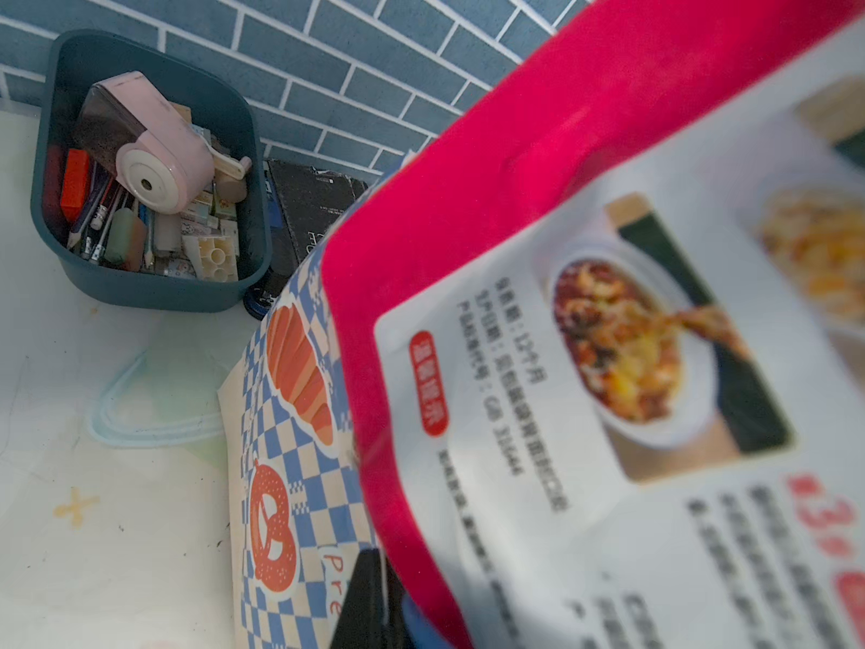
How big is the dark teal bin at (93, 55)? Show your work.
True span ≈ 23.8 cm
Edges: (142, 307), (169, 56)
Span in pixels = √((169 − 142)² + (307 − 56)²) = 252 px
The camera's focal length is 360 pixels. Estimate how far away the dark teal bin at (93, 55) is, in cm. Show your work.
Depth = focal length × true span / span in pixels = 360 × 23.8 / 252 = 34.0 cm
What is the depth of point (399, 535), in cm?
7.7
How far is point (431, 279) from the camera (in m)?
0.08
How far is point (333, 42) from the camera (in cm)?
38.8
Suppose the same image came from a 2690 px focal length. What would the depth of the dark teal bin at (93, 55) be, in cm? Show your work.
Depth = focal length × true span / span in pixels = 2690 × 23.8 / 252 = 254.1 cm
